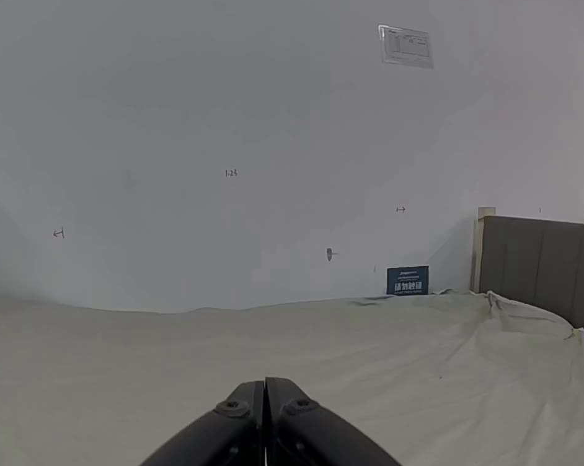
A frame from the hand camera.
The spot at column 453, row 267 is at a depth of 131.8 cm.
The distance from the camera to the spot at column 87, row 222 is 110.6 cm.
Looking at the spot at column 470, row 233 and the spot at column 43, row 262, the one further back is the spot at column 470, row 233.
